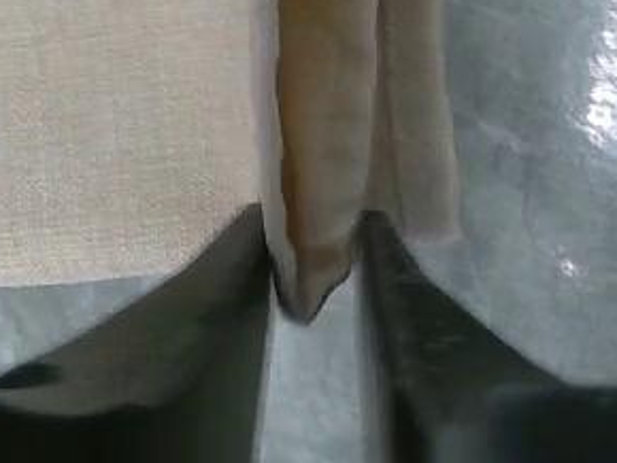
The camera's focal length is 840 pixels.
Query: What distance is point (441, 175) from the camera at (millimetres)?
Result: Roughly 163 mm.
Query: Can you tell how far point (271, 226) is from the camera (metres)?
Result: The depth is 0.147 m.
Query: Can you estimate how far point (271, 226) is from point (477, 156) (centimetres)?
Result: They're about 4.5 cm apart.
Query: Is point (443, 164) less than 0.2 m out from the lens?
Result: yes
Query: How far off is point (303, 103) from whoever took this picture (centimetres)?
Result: Close to 14.7 cm.
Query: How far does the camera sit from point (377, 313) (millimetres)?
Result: I'd estimate 98 mm.
